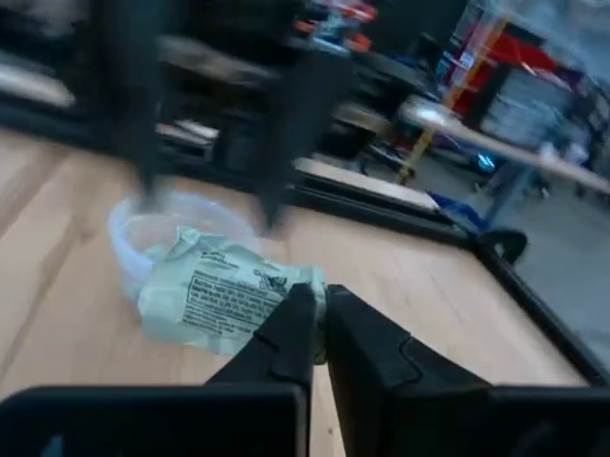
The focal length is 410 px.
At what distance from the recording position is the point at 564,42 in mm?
4223

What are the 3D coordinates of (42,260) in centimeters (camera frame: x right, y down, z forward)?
(-18.6, 2.3, 27.7)

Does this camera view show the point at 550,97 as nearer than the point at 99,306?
No

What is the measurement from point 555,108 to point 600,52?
244.0 cm

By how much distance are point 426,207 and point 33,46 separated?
565 mm

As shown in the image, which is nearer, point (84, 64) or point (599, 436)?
point (599, 436)

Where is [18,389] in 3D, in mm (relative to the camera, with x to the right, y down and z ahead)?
(-147, 83, 199)

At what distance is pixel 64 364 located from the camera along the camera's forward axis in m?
0.220

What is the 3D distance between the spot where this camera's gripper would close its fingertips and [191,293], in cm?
3.5

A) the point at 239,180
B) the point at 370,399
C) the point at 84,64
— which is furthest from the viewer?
the point at 239,180

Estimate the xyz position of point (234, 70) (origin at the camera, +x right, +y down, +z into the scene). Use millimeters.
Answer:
(-30, -66, 170)

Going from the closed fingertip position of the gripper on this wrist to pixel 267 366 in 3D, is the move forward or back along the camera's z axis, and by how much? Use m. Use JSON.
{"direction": "back", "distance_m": 0.047}

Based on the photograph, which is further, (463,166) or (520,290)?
(463,166)

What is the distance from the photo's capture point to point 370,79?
0.181 m

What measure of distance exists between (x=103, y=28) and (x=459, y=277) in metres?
0.479

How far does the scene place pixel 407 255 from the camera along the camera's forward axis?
51.3 cm

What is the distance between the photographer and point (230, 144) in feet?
1.535

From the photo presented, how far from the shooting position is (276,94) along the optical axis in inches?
6.92

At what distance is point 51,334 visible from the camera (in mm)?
232

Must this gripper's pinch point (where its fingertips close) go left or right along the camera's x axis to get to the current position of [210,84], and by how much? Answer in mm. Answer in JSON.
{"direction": "left", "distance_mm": 44}

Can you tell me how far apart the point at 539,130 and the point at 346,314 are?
2.783 meters

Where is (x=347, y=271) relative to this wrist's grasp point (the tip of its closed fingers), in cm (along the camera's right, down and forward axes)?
(4.0, 2.5, 32.0)

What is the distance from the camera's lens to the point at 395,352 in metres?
0.069

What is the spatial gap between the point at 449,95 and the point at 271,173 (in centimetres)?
301.0

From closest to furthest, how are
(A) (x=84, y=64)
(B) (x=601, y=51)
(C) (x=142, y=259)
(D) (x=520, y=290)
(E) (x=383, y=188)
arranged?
(A) (x=84, y=64), (C) (x=142, y=259), (D) (x=520, y=290), (E) (x=383, y=188), (B) (x=601, y=51)

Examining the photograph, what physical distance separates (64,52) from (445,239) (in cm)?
52.4

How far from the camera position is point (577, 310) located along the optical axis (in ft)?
8.493
